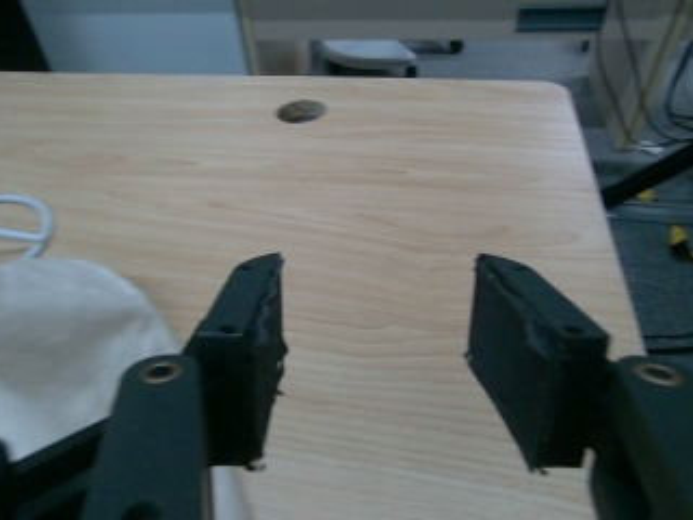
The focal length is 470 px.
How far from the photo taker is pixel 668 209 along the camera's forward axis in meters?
1.161

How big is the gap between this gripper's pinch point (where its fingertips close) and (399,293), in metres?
0.163

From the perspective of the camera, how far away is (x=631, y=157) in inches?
50.00

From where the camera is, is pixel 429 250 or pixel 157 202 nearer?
pixel 429 250

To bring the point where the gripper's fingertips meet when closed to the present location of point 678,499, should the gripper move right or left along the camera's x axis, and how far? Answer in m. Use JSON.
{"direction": "right", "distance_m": 0.027}

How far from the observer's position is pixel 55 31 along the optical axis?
1.248 metres

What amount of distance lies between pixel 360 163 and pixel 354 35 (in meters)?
1.119

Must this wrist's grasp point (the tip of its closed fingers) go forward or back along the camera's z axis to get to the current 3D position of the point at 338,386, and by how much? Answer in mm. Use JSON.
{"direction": "forward", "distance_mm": 117}

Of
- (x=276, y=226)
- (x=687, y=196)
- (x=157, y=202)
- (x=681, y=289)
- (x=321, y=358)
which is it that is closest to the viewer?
(x=321, y=358)

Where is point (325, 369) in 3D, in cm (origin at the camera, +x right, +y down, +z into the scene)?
(-1.1, 5.5, 23.8)

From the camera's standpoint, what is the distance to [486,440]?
206 mm

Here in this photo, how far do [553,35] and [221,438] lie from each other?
1.426 metres

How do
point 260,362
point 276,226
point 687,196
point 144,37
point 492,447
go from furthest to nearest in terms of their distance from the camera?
point 144,37
point 687,196
point 276,226
point 492,447
point 260,362

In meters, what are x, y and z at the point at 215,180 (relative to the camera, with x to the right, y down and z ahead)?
(-0.105, -0.063, 0.374)

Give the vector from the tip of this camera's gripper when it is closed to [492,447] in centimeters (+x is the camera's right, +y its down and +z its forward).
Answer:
(5.7, 7.5, 9.2)

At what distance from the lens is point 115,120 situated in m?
0.470

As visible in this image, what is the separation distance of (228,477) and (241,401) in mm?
143

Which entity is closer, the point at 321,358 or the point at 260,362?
the point at 260,362

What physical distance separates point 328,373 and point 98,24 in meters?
1.402

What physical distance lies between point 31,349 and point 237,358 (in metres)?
0.227

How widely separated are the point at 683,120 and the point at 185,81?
1421 millimetres

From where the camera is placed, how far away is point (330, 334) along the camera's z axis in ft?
0.833

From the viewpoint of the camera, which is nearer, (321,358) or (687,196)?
(321,358)

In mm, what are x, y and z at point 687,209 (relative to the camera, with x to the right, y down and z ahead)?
(831, -124, 1156)

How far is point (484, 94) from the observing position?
18.03 inches

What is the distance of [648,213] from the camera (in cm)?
115.8

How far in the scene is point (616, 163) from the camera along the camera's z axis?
125.4 cm
